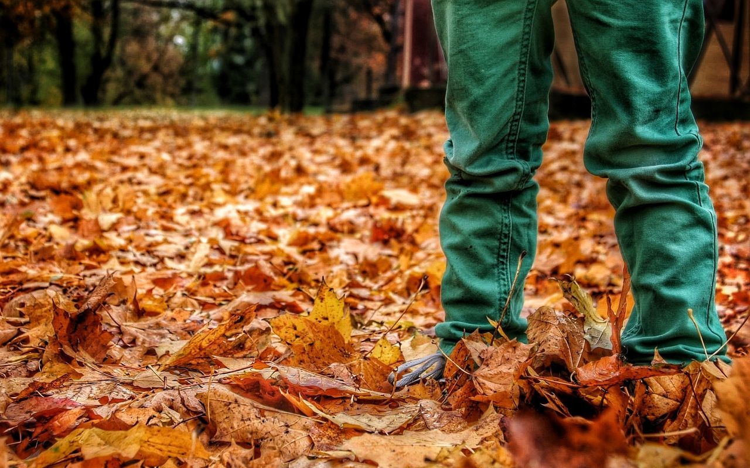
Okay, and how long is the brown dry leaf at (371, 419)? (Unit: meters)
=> I'd put the brown dry leaf at (371, 419) at 0.16 meters.
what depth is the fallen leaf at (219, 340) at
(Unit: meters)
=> The depth is 1.66 meters.
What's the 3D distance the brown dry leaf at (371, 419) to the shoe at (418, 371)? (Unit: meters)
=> It comes to 0.21 meters.
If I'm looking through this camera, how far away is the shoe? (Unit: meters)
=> About 1.63 meters.
